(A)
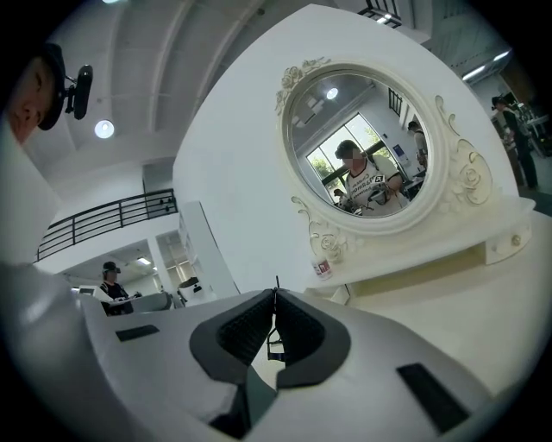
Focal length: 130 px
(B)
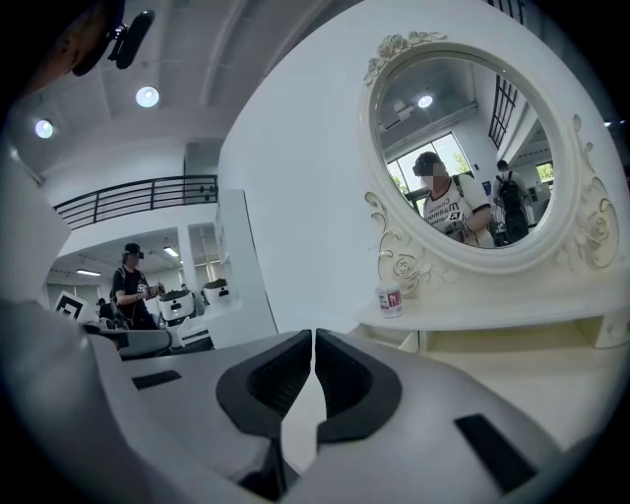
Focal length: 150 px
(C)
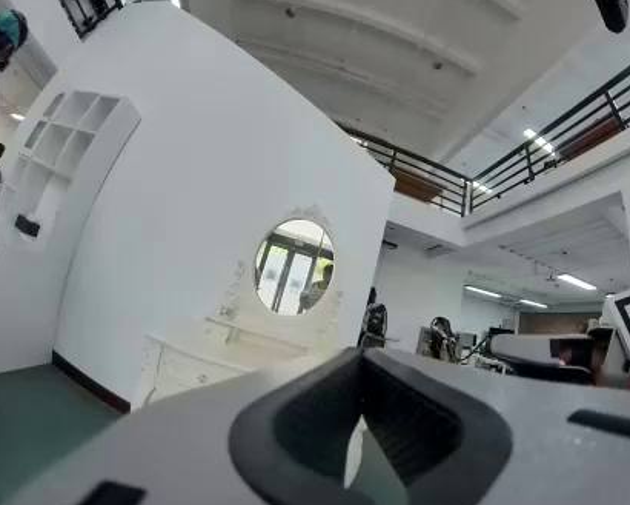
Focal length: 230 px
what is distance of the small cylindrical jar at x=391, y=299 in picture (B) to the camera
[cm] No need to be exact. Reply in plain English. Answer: Approximately 30 centimetres.
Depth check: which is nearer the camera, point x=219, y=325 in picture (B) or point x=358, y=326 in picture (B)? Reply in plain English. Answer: Point x=358, y=326 in picture (B) is nearer.
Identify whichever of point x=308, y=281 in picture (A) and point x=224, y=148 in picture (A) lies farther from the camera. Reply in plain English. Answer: My answer is point x=224, y=148 in picture (A).
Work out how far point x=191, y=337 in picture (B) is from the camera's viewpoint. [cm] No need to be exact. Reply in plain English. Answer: About 92 centimetres from the camera.
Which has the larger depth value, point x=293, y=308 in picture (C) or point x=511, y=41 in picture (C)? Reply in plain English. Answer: Point x=511, y=41 in picture (C) is further away.
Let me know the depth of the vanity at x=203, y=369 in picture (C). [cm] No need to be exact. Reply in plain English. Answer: I'd estimate 85 centimetres.
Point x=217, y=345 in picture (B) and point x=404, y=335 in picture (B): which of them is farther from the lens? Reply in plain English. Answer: Probably point x=217, y=345 in picture (B).
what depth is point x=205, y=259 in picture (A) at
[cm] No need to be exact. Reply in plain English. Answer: It's about 127 centimetres away.
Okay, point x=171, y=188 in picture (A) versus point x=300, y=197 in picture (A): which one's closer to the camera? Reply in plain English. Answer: That's point x=300, y=197 in picture (A).
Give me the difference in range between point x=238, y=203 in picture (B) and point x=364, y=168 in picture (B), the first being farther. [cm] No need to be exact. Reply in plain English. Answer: Estimated 92 centimetres.
